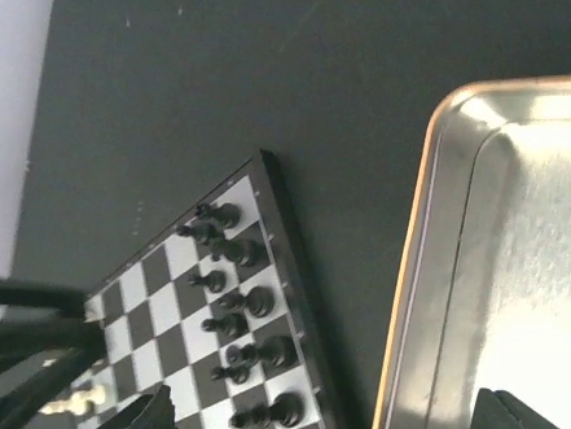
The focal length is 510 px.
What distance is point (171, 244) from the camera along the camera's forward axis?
378 millimetres

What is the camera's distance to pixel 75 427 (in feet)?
1.44

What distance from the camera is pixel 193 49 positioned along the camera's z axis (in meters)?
0.42

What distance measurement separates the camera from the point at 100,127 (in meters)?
0.51

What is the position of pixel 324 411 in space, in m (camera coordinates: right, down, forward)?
(0.021, 0.106, 0.267)

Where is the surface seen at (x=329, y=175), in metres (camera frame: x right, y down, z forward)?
(0.027, -0.023, 0.310)

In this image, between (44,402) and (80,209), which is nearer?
(44,402)

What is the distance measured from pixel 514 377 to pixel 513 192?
0.278 feet

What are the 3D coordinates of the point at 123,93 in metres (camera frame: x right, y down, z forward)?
(-0.152, -0.113, 0.490)

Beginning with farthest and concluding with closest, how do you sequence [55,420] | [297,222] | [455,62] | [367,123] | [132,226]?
[55,420], [132,226], [297,222], [367,123], [455,62]

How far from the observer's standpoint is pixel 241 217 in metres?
0.33

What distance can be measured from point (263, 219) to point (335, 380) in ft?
0.35

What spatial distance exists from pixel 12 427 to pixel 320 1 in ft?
0.96

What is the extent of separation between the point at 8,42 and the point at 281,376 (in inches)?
23.66

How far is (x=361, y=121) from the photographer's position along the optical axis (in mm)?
300

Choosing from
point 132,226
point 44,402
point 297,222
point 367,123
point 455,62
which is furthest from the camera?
point 132,226

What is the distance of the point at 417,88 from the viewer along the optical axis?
27.8 cm

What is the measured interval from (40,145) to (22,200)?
0.07m

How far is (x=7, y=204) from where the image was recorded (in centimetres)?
67.2

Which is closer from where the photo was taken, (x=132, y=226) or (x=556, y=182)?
(x=556, y=182)

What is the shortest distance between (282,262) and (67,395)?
0.26m

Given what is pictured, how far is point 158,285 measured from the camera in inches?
15.03

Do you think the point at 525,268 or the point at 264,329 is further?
the point at 264,329
